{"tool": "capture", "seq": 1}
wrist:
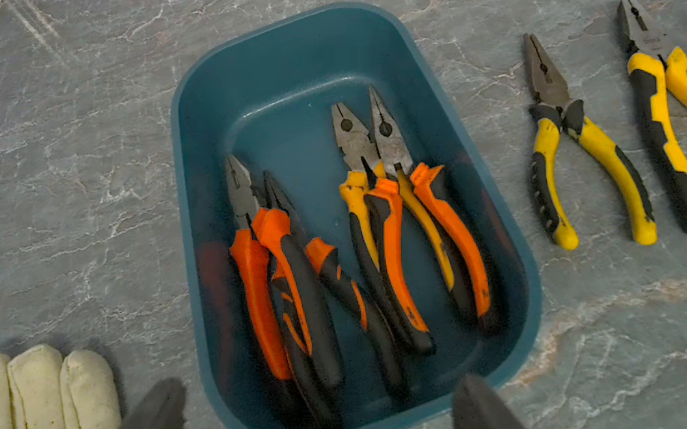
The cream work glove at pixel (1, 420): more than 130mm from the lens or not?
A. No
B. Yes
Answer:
B.
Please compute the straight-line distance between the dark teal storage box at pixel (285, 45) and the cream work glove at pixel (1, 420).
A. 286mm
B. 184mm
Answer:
A.
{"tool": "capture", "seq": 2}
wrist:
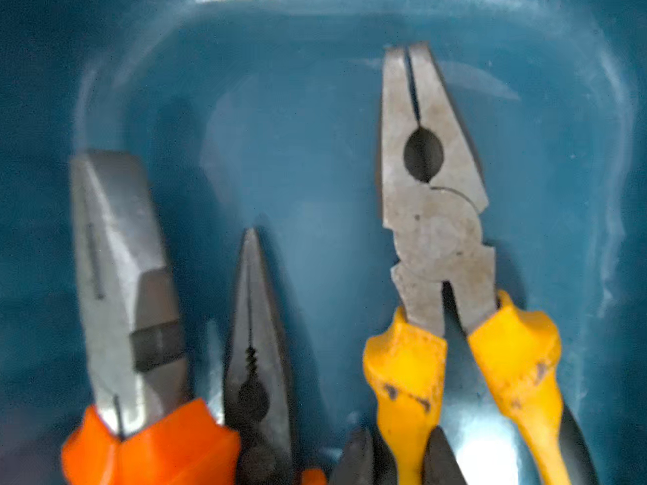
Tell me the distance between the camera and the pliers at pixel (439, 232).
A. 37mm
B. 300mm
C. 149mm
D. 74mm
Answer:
D.
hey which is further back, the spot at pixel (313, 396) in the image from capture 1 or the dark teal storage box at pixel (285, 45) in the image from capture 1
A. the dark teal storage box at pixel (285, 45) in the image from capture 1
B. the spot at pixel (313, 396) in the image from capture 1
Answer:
A.
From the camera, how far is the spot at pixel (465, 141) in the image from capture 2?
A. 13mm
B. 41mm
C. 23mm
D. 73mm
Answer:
D.
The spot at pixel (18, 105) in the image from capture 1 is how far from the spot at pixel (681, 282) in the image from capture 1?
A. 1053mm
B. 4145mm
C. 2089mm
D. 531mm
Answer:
D.
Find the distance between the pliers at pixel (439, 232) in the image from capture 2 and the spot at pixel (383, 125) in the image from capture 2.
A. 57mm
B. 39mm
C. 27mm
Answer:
C.
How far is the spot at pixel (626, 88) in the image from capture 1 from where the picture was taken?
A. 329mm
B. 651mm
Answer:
A.
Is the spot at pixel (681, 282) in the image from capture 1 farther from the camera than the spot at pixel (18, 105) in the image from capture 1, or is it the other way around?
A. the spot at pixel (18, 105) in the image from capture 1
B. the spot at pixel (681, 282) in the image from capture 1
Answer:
A.
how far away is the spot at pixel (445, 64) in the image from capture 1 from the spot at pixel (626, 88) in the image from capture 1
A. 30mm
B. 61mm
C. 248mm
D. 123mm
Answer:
D.
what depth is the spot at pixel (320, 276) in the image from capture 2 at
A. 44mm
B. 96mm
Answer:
B.
